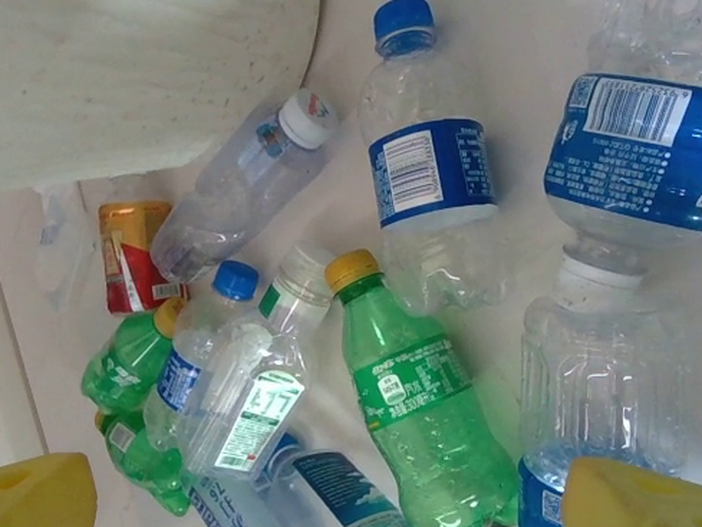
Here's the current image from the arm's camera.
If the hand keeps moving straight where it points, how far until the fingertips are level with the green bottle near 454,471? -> The green bottle near 454,471: 13.2 centimetres.
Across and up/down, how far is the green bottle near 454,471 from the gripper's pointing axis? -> It's 6.1 centimetres to the right and 13.0 centimetres down.
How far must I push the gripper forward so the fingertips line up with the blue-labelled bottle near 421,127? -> 19.2 centimetres forward.
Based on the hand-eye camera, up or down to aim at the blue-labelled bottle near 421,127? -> Up, in the camera frame.
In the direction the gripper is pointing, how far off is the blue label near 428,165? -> Still 18.1 centimetres.
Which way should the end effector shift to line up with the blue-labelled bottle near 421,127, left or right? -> Right, no doubt.
